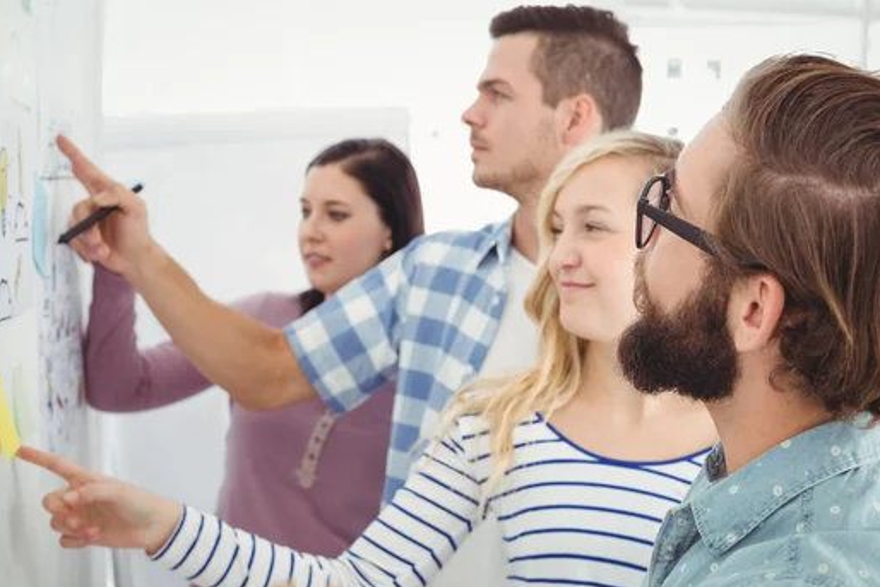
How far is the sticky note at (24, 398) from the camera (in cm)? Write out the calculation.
Opposite edges: (17, 364), (28, 443)
Physical span ~ 9.5 cm
Span in pixels = sqrt((28 - 17)**2 + (443 - 364)**2) = 80 px
Focal length ~ 1160 px
Distance = focal length * physical span / span in pixels = 1160 * 9.5 / 80 = 137.8 cm
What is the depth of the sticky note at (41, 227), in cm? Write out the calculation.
Opposite edges: (41, 179), (39, 274)
Physical span ~ 12.4 cm
Span in pixels = sqrt((41 - 39)**2 + (274 - 179)**2) = 95 px
Distance = focal length * physical span / span in pixels = 1160 * 12.4 / 95 = 151.4 cm
